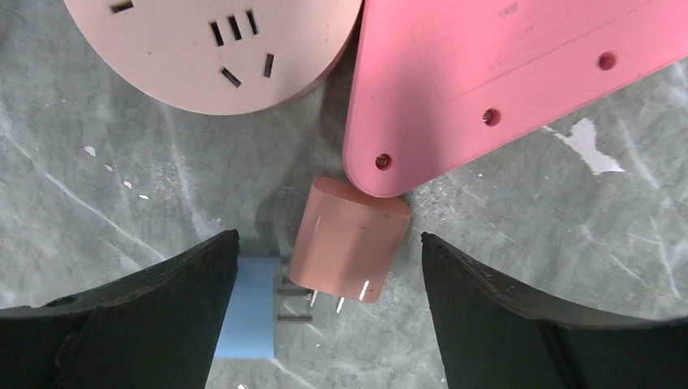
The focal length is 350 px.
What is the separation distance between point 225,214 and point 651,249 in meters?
0.210

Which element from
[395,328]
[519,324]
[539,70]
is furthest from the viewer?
[395,328]

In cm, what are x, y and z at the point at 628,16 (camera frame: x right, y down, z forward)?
(9.3, -5.9, 11.3)

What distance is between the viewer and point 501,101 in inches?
4.72

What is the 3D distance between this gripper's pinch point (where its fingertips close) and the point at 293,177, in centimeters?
3.2

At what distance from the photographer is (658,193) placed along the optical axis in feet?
0.538

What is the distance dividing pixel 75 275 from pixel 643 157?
0.912ft

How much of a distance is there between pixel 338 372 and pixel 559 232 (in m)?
0.135

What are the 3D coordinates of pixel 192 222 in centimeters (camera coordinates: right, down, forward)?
(-7.1, 1.2, 16.5)

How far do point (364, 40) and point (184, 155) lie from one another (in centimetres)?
9.5

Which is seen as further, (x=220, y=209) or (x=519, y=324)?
(x=220, y=209)

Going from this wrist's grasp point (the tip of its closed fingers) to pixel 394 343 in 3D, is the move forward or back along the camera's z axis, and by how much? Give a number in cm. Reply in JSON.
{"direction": "forward", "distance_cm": 3.7}

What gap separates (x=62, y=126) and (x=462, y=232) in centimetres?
18.8

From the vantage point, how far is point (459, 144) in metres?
0.124

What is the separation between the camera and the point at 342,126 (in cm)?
15.3

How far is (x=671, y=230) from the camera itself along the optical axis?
169 mm

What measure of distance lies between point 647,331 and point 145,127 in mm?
172

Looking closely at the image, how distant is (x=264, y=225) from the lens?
166 mm

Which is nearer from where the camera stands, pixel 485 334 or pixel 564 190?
pixel 485 334

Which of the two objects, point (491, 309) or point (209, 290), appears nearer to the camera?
point (491, 309)

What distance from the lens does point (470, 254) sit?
0.172 meters

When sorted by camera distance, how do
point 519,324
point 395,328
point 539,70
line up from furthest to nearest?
point 395,328 > point 539,70 > point 519,324

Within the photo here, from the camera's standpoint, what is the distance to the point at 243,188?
16.1 cm

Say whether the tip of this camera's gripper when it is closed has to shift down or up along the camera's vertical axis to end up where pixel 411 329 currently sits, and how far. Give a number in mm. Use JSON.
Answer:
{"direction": "down", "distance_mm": 52}

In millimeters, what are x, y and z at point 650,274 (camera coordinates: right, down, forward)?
(156, 40, 176)

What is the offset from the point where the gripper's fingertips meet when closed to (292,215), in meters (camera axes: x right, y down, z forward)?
(-0.018, -0.008, 0.016)

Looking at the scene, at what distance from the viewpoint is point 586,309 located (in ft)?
0.238
